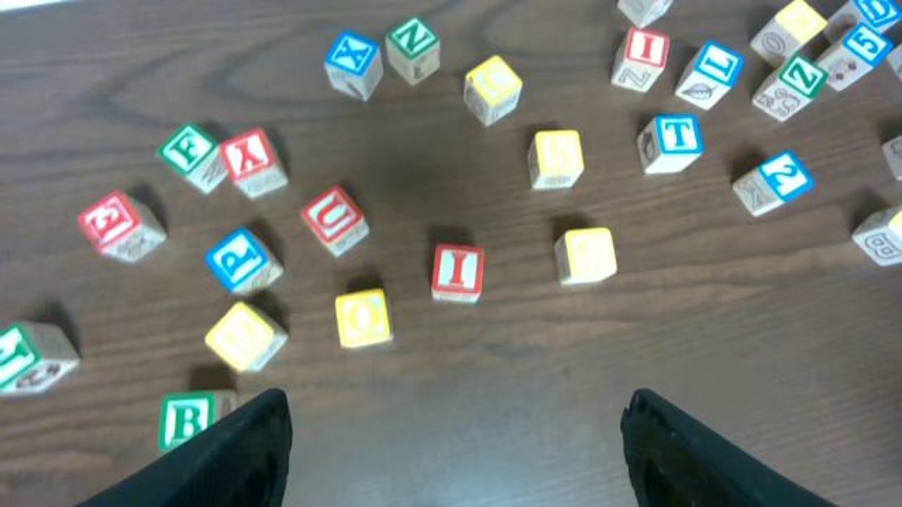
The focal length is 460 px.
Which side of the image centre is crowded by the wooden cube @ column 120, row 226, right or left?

left

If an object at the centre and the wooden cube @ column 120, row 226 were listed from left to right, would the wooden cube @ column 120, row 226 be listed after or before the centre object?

before

